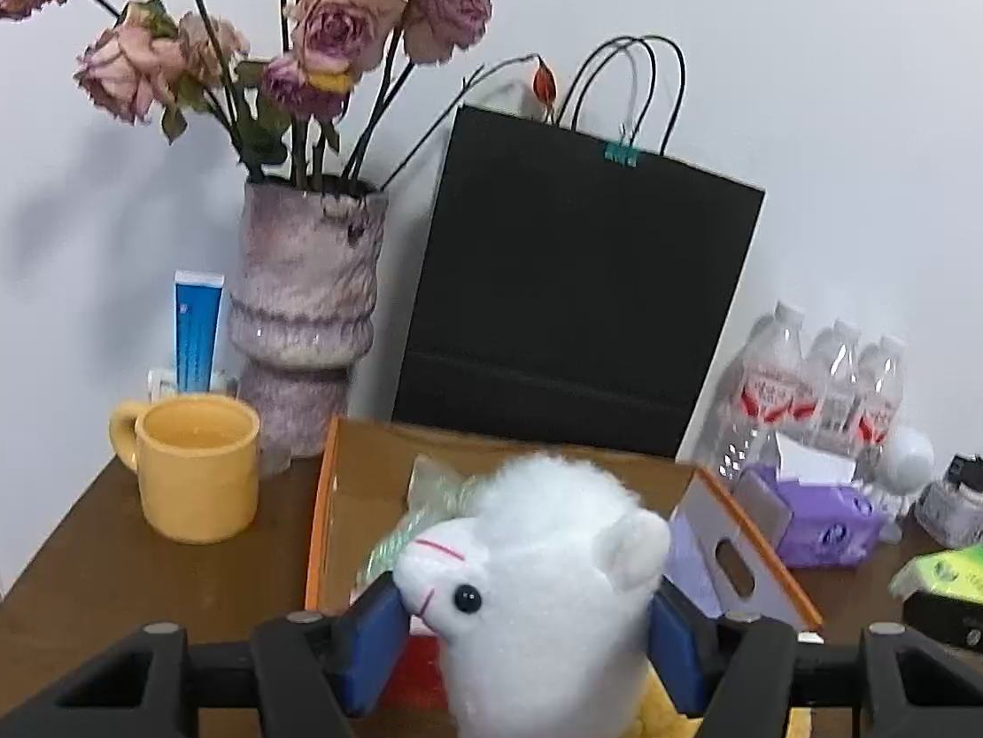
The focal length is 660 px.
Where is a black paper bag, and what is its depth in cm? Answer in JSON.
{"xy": [578, 283], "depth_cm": 52.4}
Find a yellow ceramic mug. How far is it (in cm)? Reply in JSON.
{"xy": [197, 469], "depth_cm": 41.6}
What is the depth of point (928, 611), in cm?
21.0
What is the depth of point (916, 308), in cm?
68.3
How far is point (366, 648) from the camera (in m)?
0.108
